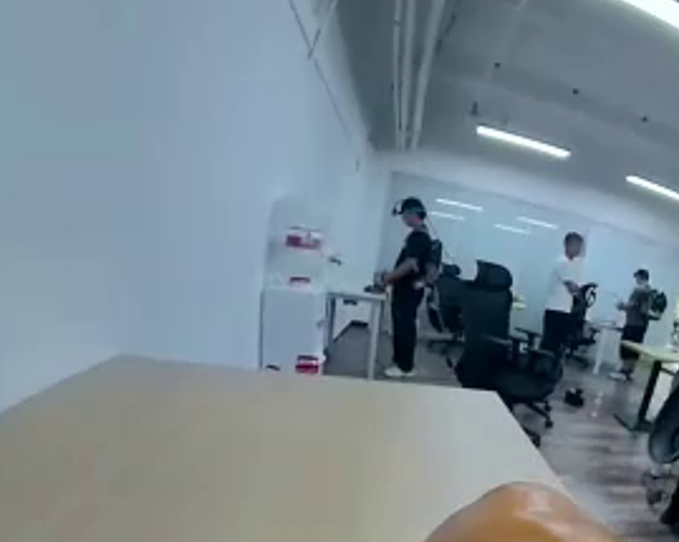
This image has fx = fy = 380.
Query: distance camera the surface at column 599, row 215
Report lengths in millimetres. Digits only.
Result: 4579
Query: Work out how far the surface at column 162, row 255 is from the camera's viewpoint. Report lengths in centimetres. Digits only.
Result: 121.6
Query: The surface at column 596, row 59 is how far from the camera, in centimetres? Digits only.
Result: 333.4
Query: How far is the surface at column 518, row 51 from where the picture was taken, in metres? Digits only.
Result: 3.831
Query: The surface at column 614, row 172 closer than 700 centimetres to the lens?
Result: Yes
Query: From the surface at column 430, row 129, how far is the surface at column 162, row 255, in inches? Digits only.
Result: 182.5
